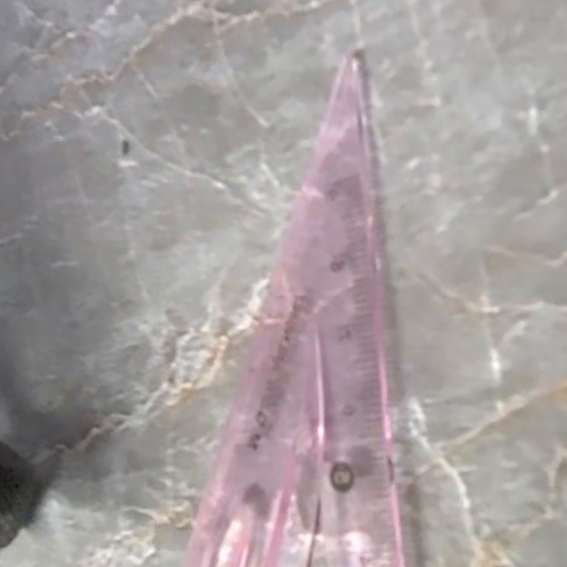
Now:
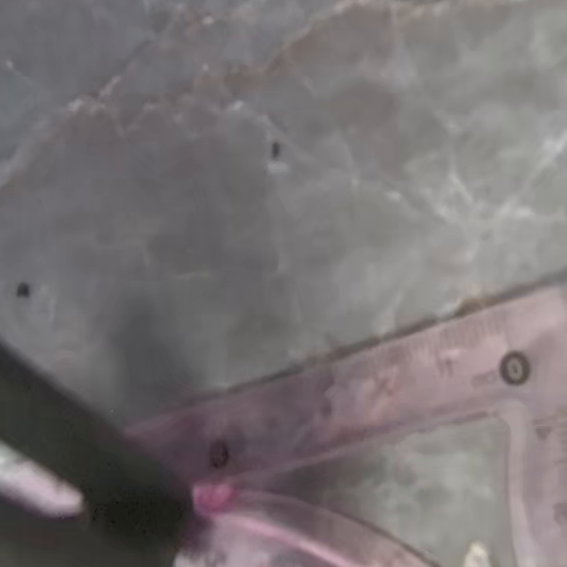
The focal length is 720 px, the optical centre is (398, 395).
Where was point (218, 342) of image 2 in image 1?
[84, 321]
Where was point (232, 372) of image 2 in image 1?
[95, 347]
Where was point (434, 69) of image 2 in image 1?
[247, 71]
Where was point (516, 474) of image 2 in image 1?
[315, 425]
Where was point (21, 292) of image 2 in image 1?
out of view
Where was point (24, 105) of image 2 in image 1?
out of view
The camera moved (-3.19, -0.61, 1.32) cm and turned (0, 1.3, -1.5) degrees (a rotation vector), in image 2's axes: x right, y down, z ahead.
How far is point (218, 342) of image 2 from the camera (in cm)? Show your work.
Same point in image 1: (84, 321)
Lens distortion: small
With the camera's turn undone = (84, 321) rotated by (0, -1.3, 1.5) degrees = (66, 312)
Shift in x = 66 - 218 = -152 px
Pixels from centre = 66 - 398 = -332 px
Depth = (focal length · move right - pixels from centre · move ahead) / shift = (720 · (-3.19) - (-332) · 1.32) / (-152) = (-2296.8 - (-438.24)) / (-152) = -1858.56 / (-152) = 12.2 cm
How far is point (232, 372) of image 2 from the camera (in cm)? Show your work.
Same point in image 1: (95, 347)
Lens distortion: small
With the camera's turn undone = (95, 347) rotated by (0, -1.3, 1.5) degrees = (77, 338)
Shift in x = 77 - 232 = -155 px
Pixels from centre = 77 - 398 = -321 px
Depth = (focal length · move right - pixels from centre · move ahead) / shift = (720 · (-3.19) - (-321) · 1.32) / (-155) = (-2296.8 - (-423.72)) / (-155) = -1873.08 / (-155) = 12.1 cm
